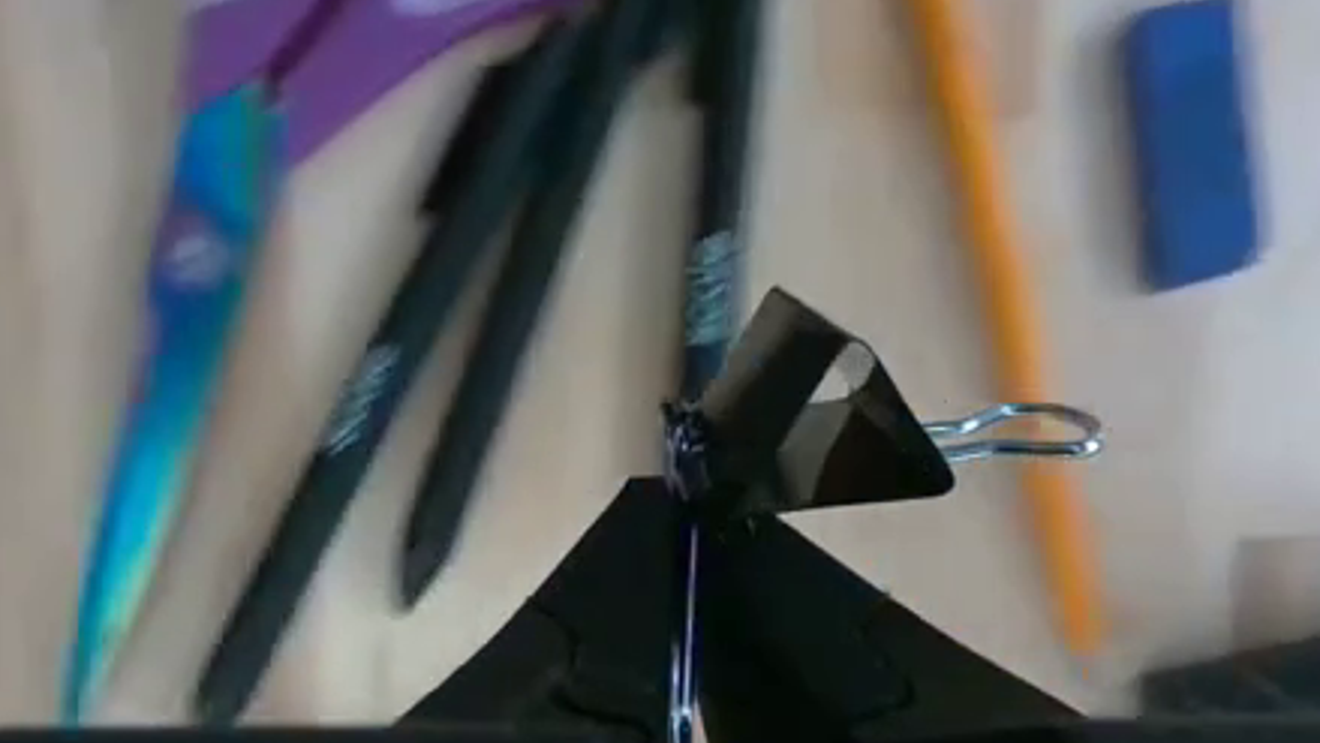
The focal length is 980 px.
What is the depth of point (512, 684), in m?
0.062
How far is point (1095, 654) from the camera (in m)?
0.192
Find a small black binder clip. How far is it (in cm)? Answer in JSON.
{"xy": [816, 413], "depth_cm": 9.6}
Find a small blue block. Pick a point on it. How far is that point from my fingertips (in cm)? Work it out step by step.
Where the fingertips would meet: pixel (694, 530), depth ≈ 10.9 cm
Small blue block: pixel (1195, 139), depth ≈ 17.4 cm
Ahead = object depth − fingertip depth = 17.4 − 10.9 = 6.5 cm
Right of the fingertips ≈ 9.6 cm
Down from the fingertips ≈ -5.8 cm
Distance = √(ahead² + right² + down²) = √(6.5² + 9.6² + (-5.8)²) = 13.0 cm
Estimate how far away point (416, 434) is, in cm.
17.4
